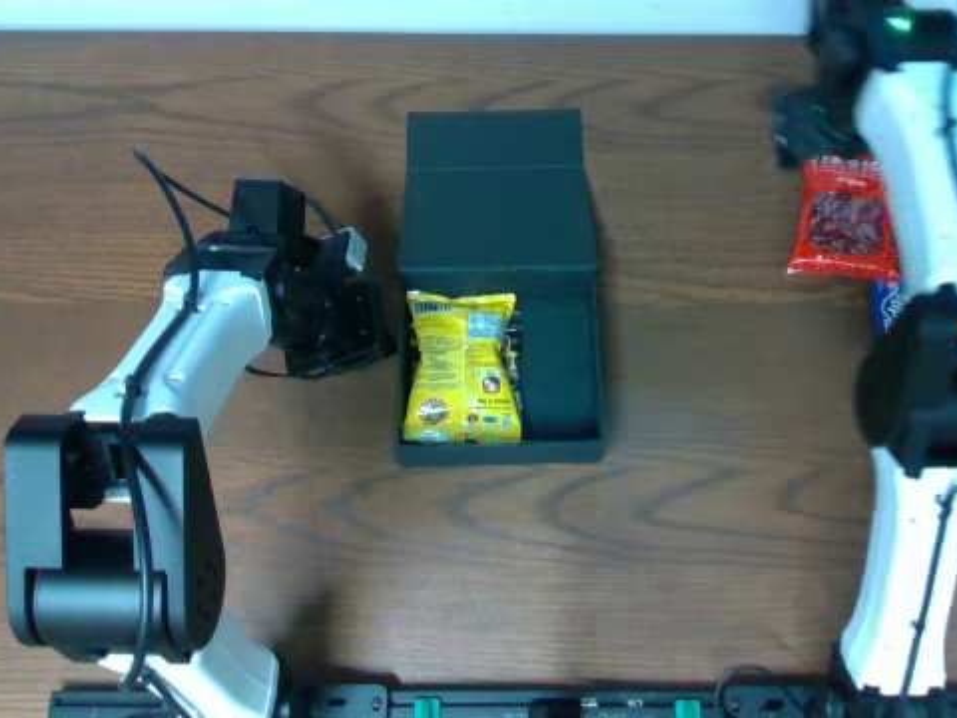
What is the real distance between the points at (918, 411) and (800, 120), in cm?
35.0
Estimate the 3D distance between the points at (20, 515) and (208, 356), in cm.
13.5
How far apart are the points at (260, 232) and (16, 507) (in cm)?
31.2
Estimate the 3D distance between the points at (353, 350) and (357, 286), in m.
0.06
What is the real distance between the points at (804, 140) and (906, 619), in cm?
41.7
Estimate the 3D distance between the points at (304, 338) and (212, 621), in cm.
30.2
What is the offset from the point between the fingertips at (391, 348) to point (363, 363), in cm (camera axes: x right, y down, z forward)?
-1.2, 1.5, -8.2
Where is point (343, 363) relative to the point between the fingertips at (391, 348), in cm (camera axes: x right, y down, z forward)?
-3.0, 1.5, -8.3
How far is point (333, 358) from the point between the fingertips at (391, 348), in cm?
10.2
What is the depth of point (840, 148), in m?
0.81
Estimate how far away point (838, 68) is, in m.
0.65
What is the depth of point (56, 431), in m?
0.46
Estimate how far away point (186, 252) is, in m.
0.65
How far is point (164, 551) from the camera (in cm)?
45.5
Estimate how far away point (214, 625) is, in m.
0.50
